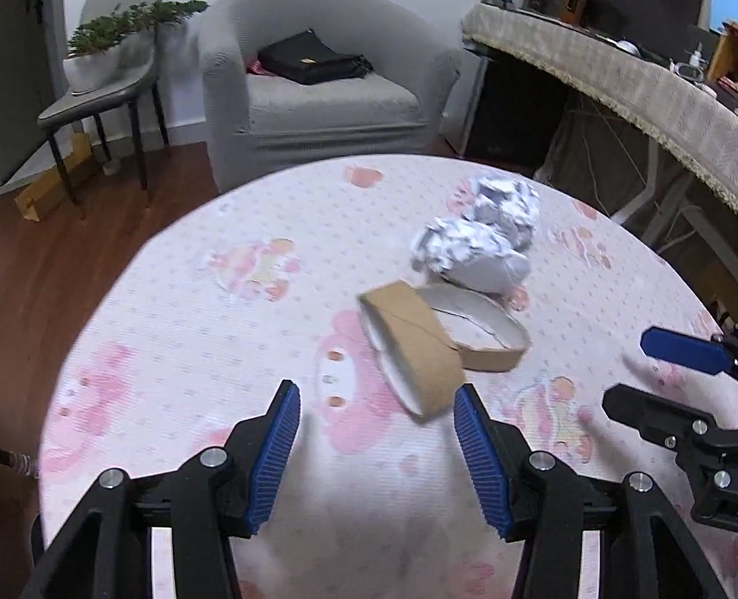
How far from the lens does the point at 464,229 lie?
17.9cm

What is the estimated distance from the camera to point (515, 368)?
17.1 cm

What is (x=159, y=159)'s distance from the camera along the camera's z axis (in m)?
1.248

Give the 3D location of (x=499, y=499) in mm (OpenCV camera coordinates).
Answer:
(29, 45, 68)

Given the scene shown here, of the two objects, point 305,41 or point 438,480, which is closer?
point 438,480

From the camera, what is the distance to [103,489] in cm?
5.7

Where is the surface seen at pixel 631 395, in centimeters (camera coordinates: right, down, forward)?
(10.8, 4.0, 11.4)

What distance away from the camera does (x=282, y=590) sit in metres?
0.096

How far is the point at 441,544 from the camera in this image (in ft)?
0.372

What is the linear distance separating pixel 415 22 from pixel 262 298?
1124mm

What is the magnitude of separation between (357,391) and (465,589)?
0.326 ft

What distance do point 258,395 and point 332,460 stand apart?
43 millimetres

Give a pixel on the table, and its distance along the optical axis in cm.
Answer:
[174,321], 16.7 cm

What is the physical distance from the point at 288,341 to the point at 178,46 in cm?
150.8

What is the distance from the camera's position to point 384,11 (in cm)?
92.5

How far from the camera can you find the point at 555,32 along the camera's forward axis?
77.4 cm

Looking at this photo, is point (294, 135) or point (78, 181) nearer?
point (294, 135)
